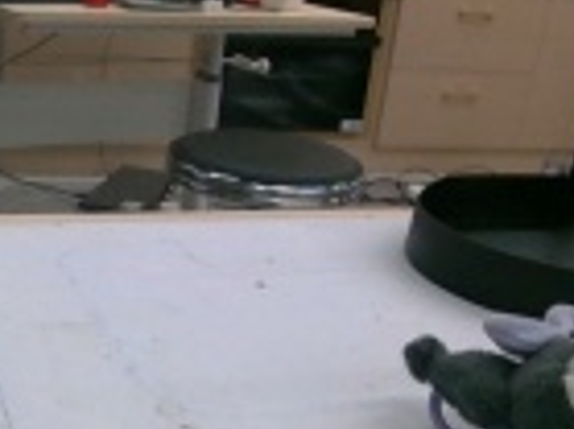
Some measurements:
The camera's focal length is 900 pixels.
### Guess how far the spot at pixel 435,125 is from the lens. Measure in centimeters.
323.5 cm

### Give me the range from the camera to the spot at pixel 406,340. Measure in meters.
0.411 m

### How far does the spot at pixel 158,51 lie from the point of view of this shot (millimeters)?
2423 mm

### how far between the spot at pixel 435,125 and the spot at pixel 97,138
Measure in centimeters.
149.3 cm

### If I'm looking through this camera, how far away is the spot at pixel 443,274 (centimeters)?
47.3 cm

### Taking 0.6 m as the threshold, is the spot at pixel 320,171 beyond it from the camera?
yes

